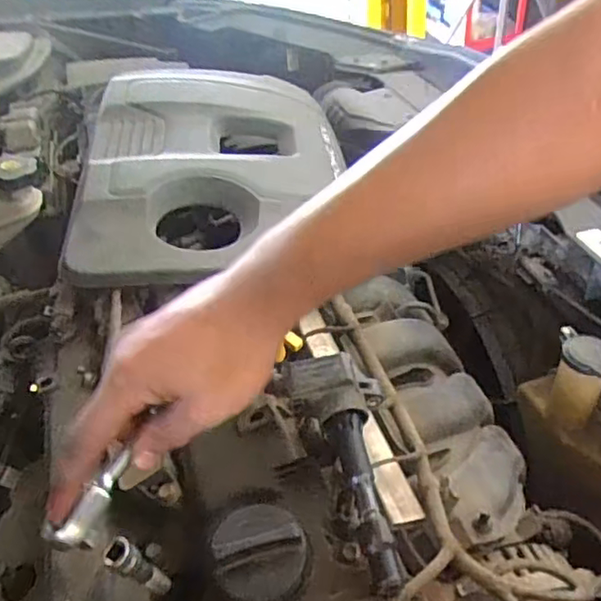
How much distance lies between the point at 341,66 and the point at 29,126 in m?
0.523

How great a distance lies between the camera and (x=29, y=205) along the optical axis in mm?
731

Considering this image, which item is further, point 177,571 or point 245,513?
point 177,571

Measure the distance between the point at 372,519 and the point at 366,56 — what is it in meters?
0.832

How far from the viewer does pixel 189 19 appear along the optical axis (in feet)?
3.687

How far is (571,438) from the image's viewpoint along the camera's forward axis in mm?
586

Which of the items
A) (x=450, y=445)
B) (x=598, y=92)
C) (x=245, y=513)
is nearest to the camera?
(x=598, y=92)

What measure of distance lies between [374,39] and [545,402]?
27.66 inches

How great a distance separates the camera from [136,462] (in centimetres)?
34.9

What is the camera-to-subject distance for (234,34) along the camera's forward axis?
111.4 cm

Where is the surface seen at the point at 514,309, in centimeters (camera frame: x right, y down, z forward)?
(24.0, 1.1, 67.7)

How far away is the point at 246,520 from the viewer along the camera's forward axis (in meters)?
0.403

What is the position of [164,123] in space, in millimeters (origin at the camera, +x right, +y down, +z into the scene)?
(-171, -223, 759)

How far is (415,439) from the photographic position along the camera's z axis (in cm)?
47.2

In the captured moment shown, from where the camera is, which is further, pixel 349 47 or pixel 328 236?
pixel 349 47

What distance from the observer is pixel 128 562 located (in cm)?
36.3

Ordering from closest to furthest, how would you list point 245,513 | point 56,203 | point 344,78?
1. point 245,513
2. point 56,203
3. point 344,78

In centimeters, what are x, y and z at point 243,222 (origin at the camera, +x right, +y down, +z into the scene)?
(-6.1, -8.4, 65.0)

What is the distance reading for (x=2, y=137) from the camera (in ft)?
2.585

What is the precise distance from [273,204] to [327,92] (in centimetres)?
35.3

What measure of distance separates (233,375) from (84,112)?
0.735 meters

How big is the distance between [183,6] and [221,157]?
59.0 centimetres

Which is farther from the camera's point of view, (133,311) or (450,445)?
(133,311)
